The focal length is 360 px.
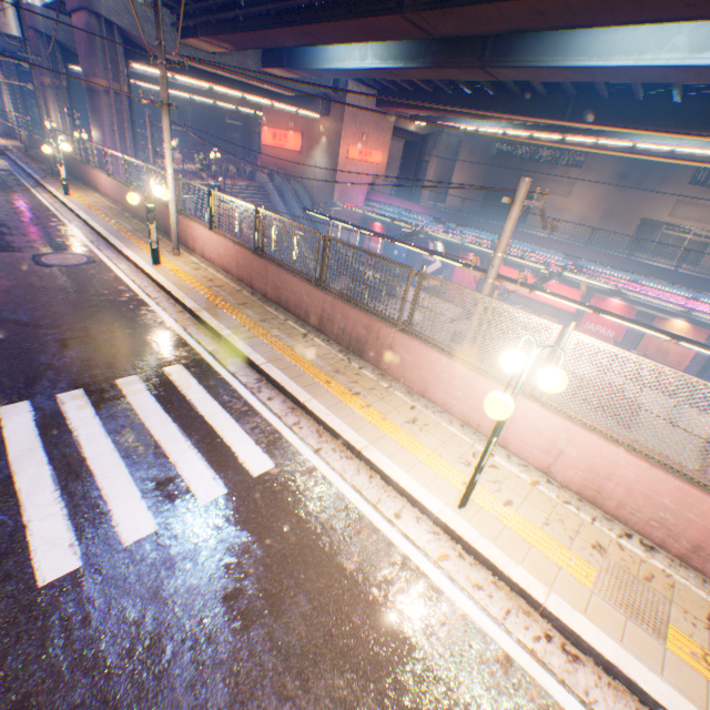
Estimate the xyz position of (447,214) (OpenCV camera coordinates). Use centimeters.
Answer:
(777, -1177, 2978)

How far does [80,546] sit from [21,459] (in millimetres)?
1676

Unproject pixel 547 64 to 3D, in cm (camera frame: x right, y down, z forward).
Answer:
(714, -1076, 1317)

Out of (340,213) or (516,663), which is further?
(340,213)

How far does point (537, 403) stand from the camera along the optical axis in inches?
209

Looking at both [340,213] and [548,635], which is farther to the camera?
[340,213]

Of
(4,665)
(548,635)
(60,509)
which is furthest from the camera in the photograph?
(60,509)

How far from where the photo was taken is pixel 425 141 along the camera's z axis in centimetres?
3941

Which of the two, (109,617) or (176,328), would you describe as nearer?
(109,617)

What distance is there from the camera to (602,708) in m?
3.23

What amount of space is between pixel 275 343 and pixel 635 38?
15.1 m

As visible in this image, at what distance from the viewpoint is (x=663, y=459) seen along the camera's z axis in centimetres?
432

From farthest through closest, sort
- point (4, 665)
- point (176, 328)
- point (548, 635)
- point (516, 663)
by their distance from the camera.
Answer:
point (176, 328)
point (548, 635)
point (516, 663)
point (4, 665)

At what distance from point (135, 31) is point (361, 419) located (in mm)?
25298

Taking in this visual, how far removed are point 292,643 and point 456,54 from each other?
20264mm

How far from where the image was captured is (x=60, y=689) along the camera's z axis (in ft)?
9.10

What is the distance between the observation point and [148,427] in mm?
5273

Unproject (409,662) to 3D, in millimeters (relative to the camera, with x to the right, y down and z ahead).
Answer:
(510, 2859, 3297)

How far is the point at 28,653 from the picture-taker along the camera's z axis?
292 cm

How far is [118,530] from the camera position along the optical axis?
153 inches

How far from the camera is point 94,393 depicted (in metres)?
5.72

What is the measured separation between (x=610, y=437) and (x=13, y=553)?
6.92 meters

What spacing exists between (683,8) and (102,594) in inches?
577
